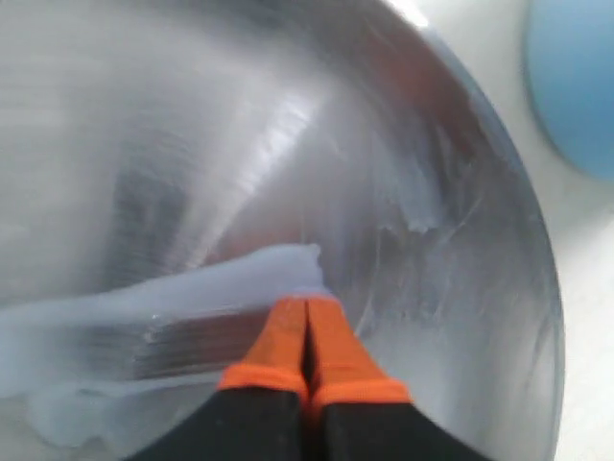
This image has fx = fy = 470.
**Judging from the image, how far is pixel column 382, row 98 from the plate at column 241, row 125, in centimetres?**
3.7

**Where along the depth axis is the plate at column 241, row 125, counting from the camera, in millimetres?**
115

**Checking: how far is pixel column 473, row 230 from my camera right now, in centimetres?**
13.6

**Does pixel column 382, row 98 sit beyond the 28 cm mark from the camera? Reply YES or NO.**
NO

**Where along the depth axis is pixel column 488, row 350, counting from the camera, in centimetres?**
14.4

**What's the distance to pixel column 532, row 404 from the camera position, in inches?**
5.8

